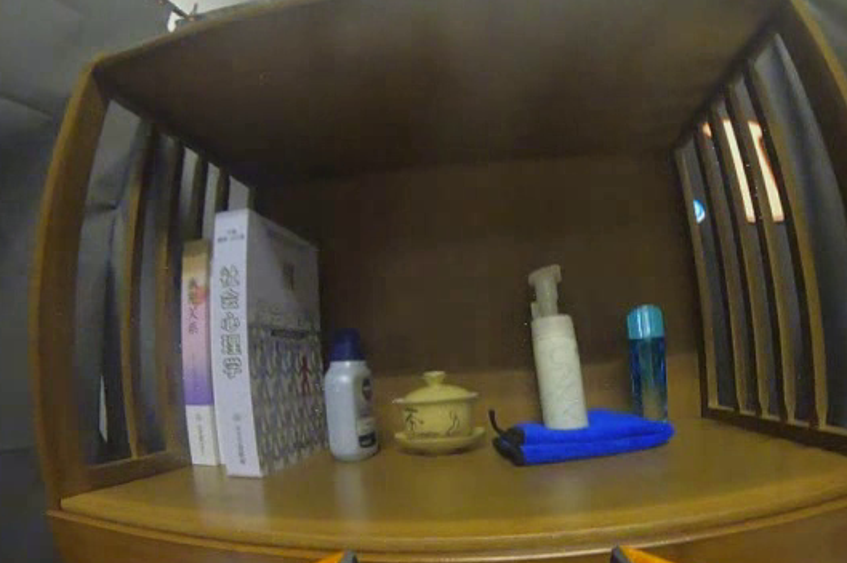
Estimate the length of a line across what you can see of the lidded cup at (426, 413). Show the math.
Actual size ~ 8.2 cm
Edge pixels: (395, 415), (481, 410)
Apparent size = sqrt((481 - 395)**2 + (415 - 410)**2) = 86 px
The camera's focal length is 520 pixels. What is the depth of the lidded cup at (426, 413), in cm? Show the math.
Distance from the camera = focal length * actual size / apparent size = 520 * 8.2 / 86 = 49.6 cm
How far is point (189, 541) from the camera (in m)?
0.247
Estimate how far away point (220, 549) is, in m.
0.243
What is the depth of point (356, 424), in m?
0.468
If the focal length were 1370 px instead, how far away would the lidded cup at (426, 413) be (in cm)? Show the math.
Distance from the camera = focal length * actual size / apparent size = 1370 * 8.2 / 86 = 130.6 cm
